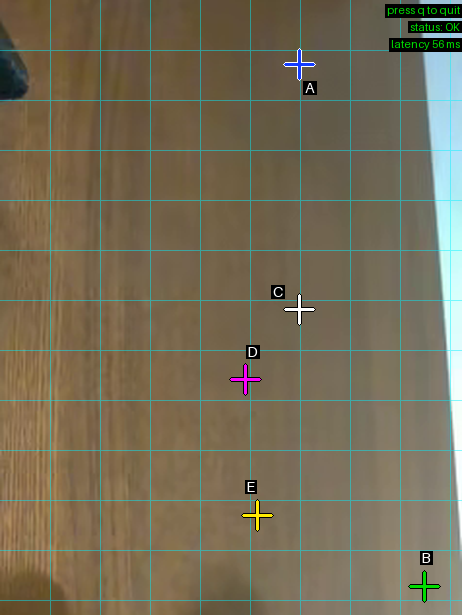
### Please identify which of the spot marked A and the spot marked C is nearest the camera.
The spot marked C is the nearer one.

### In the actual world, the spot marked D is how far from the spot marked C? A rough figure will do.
Just about 8 centimeters.

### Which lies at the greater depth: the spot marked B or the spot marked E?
The spot marked B sits farther back.

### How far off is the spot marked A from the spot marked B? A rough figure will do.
approx 41 centimeters

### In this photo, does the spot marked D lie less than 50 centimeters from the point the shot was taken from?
yes

